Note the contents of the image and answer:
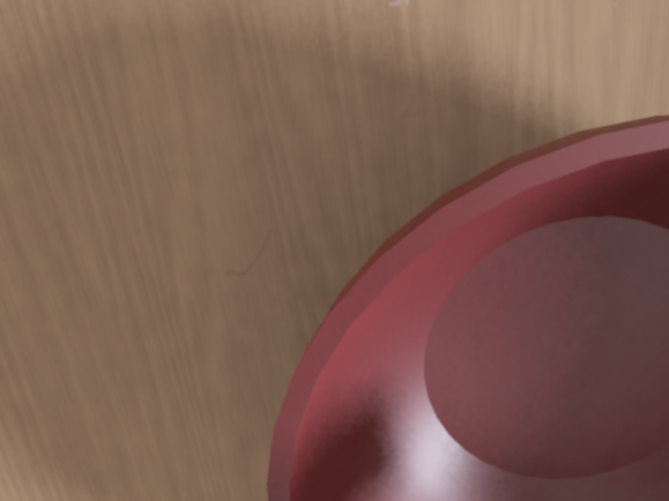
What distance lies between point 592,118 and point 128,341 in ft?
0.29

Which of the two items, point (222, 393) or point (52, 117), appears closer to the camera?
point (52, 117)

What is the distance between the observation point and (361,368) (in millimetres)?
113

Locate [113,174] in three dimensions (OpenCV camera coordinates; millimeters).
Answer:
(-36, -12, 115)

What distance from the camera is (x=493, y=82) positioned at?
0.11 metres

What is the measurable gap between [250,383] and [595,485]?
70mm

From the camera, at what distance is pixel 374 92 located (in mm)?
110

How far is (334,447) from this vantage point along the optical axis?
0.11 meters

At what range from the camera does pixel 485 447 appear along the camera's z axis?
5.26 inches

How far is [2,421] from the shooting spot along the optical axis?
0.14 meters

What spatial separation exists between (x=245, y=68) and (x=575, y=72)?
5.1cm

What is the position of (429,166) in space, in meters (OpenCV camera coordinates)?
(0.015, -0.014, 0.115)

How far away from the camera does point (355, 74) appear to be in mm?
108

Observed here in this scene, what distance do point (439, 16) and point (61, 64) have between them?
0.189 ft

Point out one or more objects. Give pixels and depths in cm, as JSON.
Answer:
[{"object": "bowl", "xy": [522, 351], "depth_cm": 12.5}]

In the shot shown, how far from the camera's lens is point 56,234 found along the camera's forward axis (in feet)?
0.39

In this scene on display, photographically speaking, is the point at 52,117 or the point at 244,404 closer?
the point at 52,117
